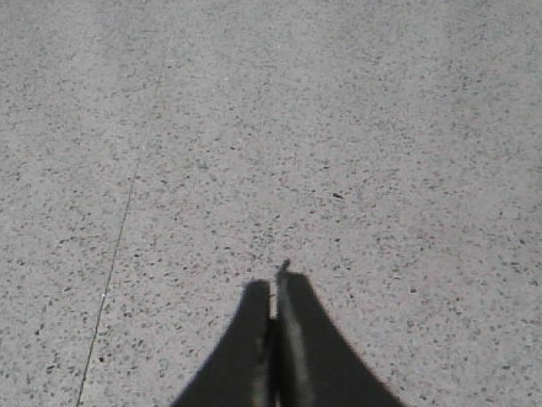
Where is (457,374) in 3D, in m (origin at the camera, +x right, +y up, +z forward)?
(0.081, -0.074, 0.271)

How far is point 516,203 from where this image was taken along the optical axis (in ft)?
1.11

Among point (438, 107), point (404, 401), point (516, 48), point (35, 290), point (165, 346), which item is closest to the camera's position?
point (404, 401)

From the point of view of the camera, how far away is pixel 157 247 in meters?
0.33

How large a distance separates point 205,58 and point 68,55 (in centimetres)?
11.2

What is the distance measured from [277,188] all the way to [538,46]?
243 millimetres

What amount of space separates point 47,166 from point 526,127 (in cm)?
30.5

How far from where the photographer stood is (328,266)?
31.6 centimetres

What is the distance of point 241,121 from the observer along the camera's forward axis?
0.41 m

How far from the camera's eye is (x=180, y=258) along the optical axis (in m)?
0.32

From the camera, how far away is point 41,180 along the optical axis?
1.229 ft

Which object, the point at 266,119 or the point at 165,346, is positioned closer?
the point at 165,346

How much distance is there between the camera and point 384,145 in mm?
379

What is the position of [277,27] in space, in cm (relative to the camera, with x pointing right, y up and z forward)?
(0.5, 14.5, 49.1)

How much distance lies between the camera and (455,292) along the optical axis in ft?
0.99

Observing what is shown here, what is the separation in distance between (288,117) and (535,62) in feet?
0.61

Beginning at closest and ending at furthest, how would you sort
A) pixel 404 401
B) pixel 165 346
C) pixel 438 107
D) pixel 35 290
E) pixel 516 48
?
1. pixel 404 401
2. pixel 165 346
3. pixel 35 290
4. pixel 438 107
5. pixel 516 48

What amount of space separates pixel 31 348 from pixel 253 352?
0.24m

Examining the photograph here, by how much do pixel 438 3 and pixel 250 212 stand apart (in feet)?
0.92

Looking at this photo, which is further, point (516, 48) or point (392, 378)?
point (516, 48)

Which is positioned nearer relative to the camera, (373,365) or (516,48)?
(373,365)

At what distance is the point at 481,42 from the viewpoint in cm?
45.7

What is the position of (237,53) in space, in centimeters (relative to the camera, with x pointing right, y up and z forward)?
(-2.6, 11.7, 46.6)
